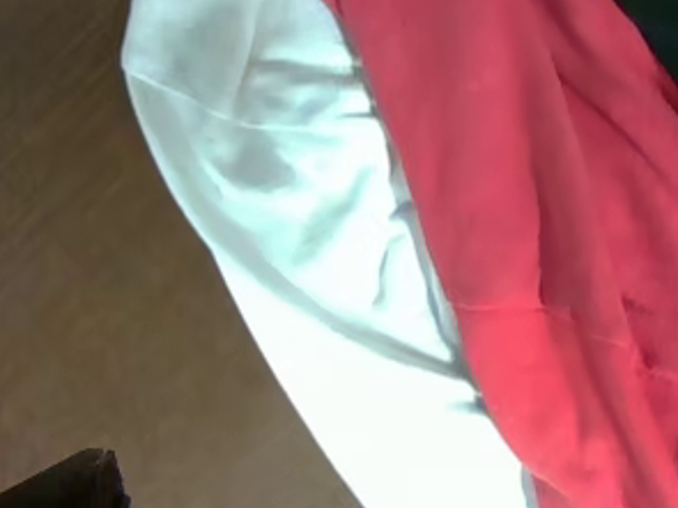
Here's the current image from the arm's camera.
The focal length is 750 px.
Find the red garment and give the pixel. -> <548, 224>
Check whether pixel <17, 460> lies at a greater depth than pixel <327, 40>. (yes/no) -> yes
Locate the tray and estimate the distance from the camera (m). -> The camera can't see the tray from here.
